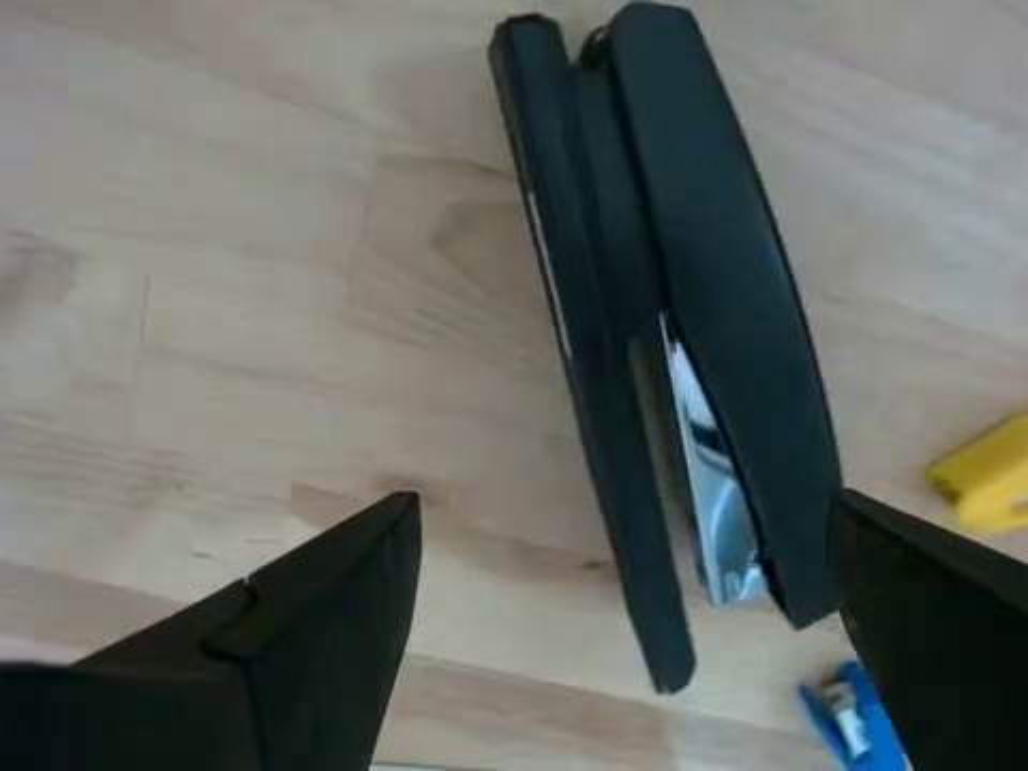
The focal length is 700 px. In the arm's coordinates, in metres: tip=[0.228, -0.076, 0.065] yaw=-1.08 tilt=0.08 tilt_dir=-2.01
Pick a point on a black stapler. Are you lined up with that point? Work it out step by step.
Black stapler: at (667, 341)
Going straight down, the gripper lands at: (588, 385)
Gap right in the image ~ 0.016 m
Gap up in the image ~ 0.012 m
Image right, in the arm's axes = (cos(yaw), sin(yaw)) = (cos(-1.08), sin(-1.08)) = (0.471, -0.882)
Image up, in the arm's axes = (-sin(yaw), cos(yaw)) = (0.882, 0.471)
Move = gap right * image right + gap up * image up = 0.016 * (0.471, -0.882) + 0.012 * (0.882, 0.471) = (0.018, -0.008) m
Target = tip + move = (0.228, -0.076) + (0.018, -0.008) = (0.246, -0.084) m
Distance to move = sqrt(0.018**2 + (-0.008)**2) = 0.01970 m
Lined up (within 0.02 m)? 0.01970 < 0.02, so yes
